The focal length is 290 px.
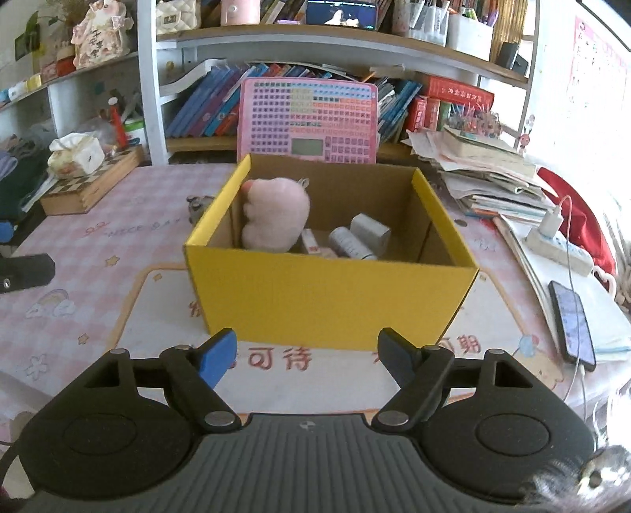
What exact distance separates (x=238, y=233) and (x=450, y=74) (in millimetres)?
878

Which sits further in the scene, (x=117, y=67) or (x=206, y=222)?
(x=117, y=67)

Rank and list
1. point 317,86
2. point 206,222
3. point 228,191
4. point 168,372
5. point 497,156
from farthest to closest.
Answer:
1. point 317,86
2. point 497,156
3. point 228,191
4. point 206,222
5. point 168,372

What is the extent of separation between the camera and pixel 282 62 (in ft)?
1.979

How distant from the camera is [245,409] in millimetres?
237

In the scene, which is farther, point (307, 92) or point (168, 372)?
point (307, 92)

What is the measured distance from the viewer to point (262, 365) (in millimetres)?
275

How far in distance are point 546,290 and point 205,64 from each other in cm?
83.4

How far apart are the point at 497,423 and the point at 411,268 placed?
17.8 centimetres

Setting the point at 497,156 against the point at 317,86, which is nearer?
the point at 497,156

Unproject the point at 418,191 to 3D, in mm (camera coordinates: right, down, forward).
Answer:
(151, -95, 362)

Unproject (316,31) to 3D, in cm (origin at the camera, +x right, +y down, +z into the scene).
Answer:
(2.6, -49.9, 49.3)

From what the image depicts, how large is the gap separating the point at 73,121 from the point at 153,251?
31.06 inches

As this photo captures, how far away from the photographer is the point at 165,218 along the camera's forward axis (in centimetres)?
46.9

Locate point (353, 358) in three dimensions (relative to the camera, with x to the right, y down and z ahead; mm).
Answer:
(50, 97, 286)

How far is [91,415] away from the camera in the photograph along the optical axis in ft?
0.149

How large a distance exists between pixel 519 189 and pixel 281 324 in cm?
56.7

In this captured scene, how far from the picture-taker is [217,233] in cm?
28.5

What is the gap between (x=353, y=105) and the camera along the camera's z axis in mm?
609

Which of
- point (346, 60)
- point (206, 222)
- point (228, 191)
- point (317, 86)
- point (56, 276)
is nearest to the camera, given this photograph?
point (206, 222)

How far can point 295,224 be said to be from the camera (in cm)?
35.9

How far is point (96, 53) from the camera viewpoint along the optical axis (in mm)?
441

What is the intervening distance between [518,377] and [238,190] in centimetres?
34.4
